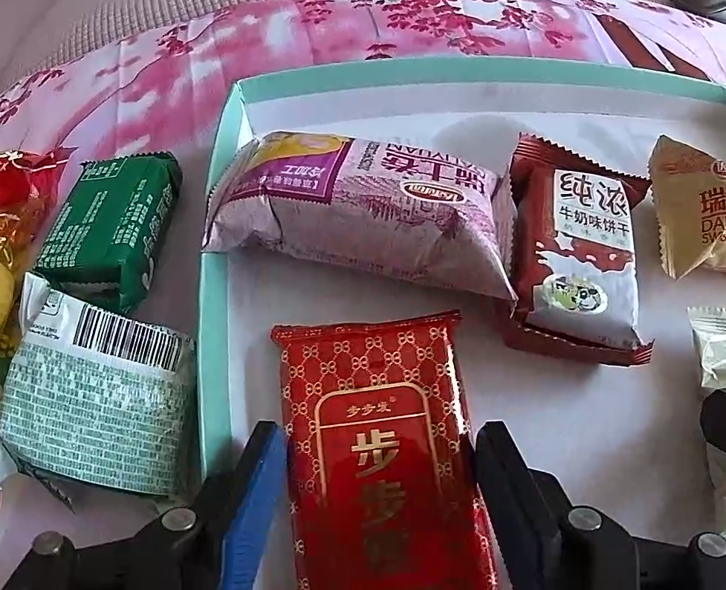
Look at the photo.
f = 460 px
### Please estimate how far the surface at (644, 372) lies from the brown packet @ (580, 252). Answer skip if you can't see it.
That's roughly 0.051 m.

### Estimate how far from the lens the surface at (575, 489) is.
Approximately 0.119 m.

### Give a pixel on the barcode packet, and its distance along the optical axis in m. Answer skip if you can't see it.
(105, 400), 0.109 m

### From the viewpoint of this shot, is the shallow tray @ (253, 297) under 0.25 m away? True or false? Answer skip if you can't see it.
True.

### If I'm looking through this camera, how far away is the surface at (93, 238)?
0.136 m.

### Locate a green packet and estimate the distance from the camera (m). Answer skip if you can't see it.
(120, 229), 0.140 m

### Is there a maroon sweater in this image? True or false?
False.

